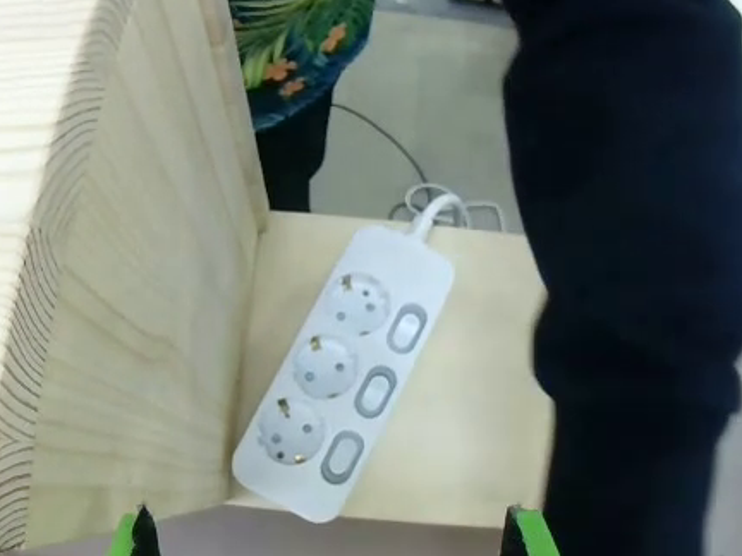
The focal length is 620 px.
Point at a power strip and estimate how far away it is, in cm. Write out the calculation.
Position in the image: (327, 407)
Endpoints: (277, 504), (421, 228)
Apparent size = √((421 − 277)² + (504 − 228)²) = 311 px
Physical size ≈ 18.9 cm
Distance = focal length × physical size ÷ apparent size = 620 × 18.9 ÷ 311 = 37.7 cm
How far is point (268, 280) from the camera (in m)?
0.41
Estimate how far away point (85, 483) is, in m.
0.15
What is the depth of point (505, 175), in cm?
144.9
